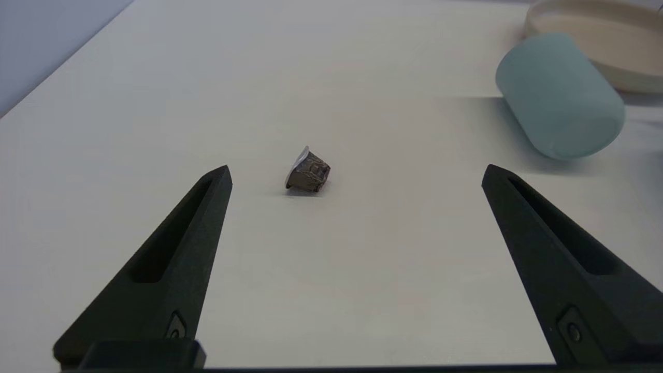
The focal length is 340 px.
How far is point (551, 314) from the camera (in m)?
0.082
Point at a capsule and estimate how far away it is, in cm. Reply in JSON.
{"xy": [307, 171], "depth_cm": 25.2}
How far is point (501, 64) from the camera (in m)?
0.323
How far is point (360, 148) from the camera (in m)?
0.299
